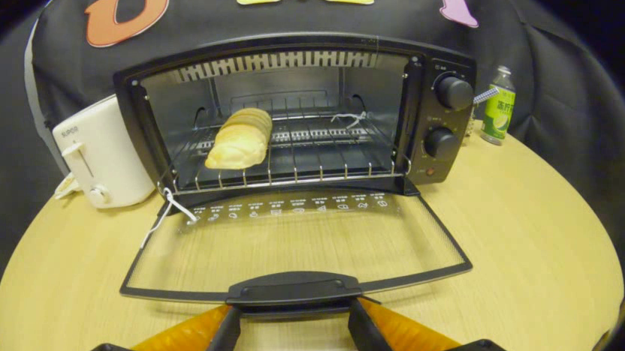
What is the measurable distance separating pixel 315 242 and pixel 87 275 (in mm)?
253

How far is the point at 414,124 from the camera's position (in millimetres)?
215

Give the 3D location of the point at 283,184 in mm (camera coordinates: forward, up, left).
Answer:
(217, -8, 25)

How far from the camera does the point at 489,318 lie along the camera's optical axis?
0.127 metres

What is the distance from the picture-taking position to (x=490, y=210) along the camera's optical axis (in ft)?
0.813

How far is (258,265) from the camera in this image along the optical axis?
0.603 ft

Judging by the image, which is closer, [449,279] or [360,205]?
[449,279]

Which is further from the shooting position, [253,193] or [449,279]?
[253,193]

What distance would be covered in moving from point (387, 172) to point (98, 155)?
12.34 inches

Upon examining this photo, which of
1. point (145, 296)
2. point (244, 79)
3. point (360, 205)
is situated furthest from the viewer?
point (244, 79)

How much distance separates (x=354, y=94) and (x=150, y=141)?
11.34 inches

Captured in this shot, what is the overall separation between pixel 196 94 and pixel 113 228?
0.750 ft

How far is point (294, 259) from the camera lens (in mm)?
190

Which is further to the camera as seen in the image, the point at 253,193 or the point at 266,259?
the point at 253,193

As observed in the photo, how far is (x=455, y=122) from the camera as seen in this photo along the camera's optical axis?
0.696ft

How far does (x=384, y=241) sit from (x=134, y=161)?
0.285m

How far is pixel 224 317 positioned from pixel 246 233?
0.376 feet

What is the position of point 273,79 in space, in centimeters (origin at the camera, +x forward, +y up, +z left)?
(36.9, 18.1, 5.8)

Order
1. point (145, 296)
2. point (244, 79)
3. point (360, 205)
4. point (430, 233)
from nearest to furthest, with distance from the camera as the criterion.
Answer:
point (145, 296) → point (430, 233) → point (360, 205) → point (244, 79)

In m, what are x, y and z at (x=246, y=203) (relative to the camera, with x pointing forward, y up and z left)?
(0.251, -0.033, 0.069)

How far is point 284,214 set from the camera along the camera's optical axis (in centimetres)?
23.8

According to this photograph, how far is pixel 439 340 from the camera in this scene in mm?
74

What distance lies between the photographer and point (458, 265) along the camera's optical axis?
0.443 feet
